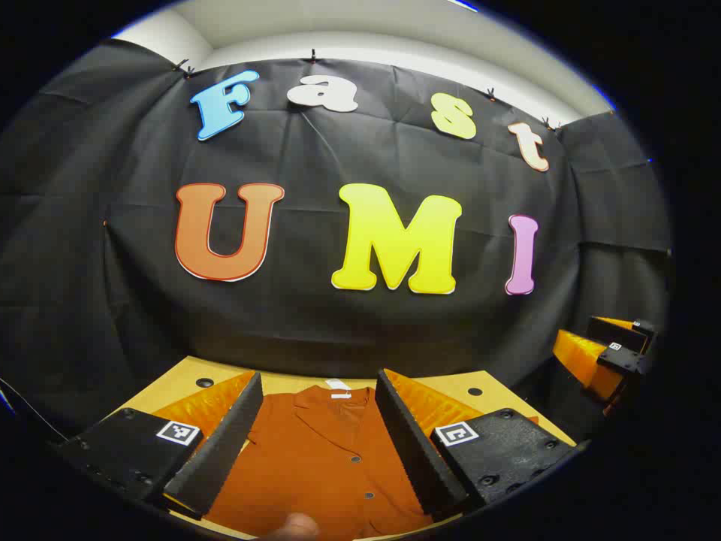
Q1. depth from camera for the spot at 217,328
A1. 0.571 m

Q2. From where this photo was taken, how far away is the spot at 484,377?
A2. 0.716 m

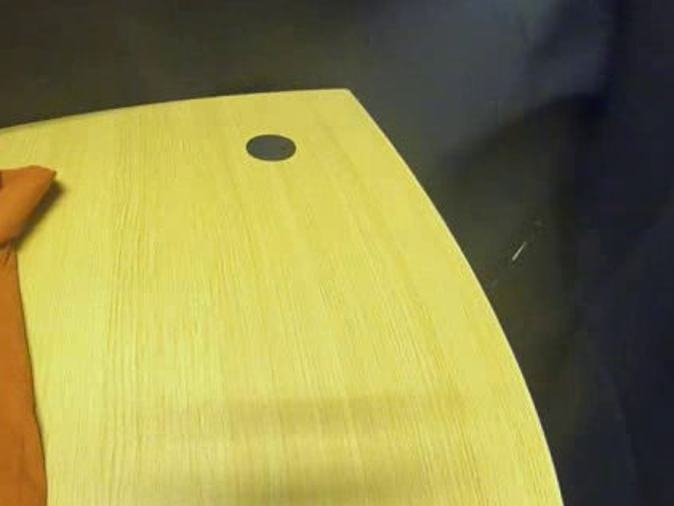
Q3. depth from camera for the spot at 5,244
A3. 0.399 m

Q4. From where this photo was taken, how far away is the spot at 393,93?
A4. 0.663 m

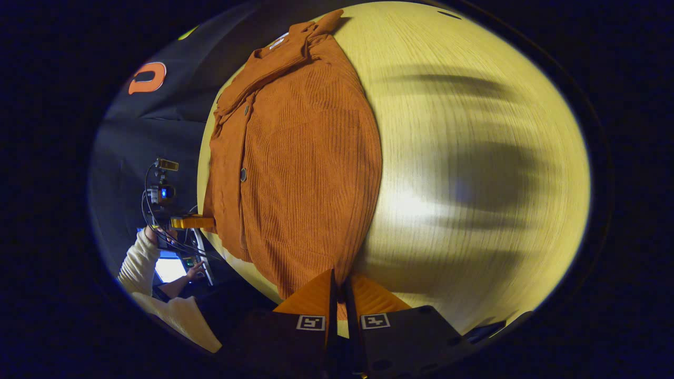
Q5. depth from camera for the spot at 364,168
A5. 0.125 m

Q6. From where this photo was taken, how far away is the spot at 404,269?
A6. 0.117 m

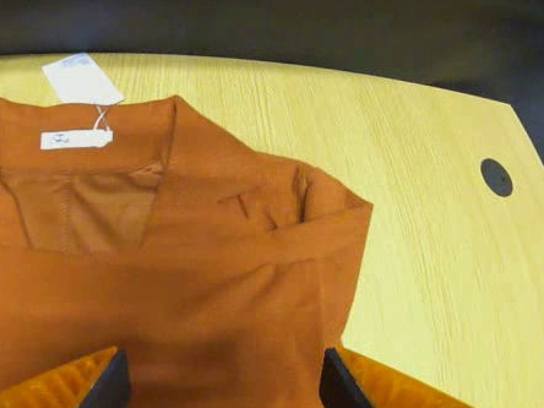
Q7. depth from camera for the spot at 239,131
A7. 0.313 m

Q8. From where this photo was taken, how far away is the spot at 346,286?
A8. 0.256 m

